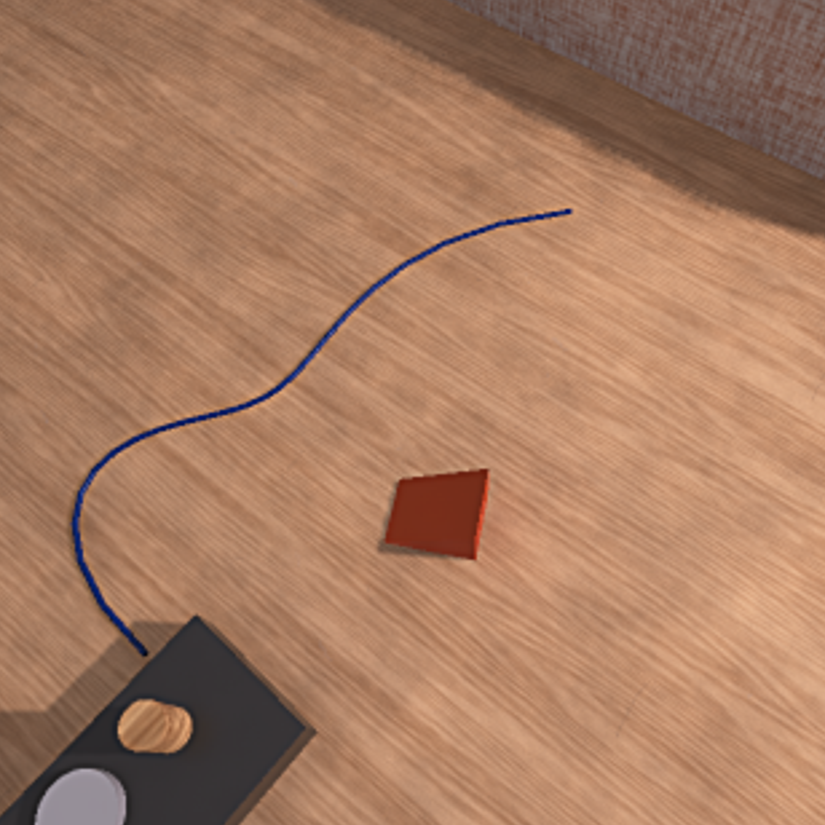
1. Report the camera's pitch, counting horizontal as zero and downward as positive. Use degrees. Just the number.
66
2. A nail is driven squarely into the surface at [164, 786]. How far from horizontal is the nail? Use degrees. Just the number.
90
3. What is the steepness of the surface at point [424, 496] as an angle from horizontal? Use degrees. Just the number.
41
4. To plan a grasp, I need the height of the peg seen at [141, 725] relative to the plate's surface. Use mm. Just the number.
41
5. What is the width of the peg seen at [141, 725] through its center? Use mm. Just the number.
22
